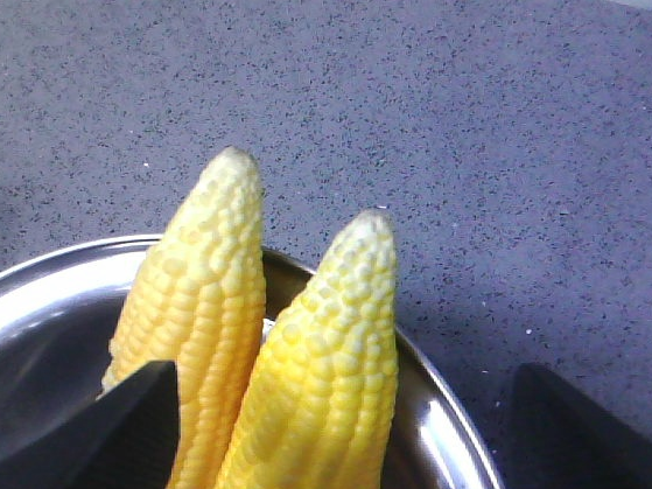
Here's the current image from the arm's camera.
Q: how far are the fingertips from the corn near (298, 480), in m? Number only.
0.042
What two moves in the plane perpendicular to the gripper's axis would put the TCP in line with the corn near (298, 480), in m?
0.013 to the left; 0.035 down
